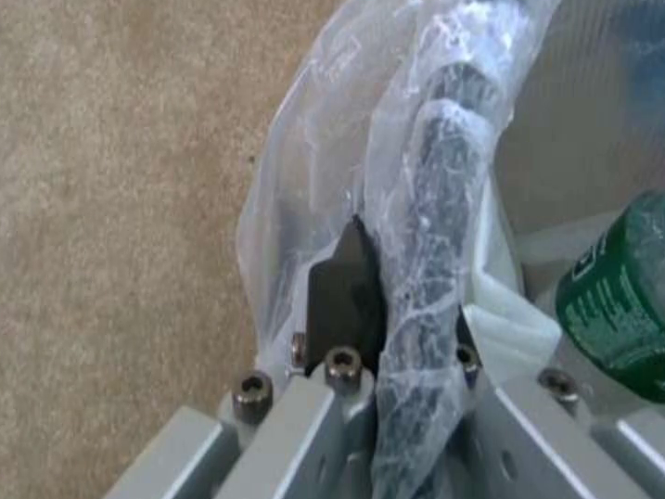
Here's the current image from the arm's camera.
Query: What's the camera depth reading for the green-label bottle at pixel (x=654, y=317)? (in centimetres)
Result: about 17.2 cm
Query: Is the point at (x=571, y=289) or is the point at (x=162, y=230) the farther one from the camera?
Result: the point at (x=162, y=230)
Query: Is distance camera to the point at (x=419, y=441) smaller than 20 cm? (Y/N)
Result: Y
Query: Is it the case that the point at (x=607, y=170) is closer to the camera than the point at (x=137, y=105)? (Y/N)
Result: Y
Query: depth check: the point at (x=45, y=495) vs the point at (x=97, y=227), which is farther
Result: the point at (x=97, y=227)
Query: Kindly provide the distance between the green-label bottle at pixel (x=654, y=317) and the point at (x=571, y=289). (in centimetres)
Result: about 4.2 cm
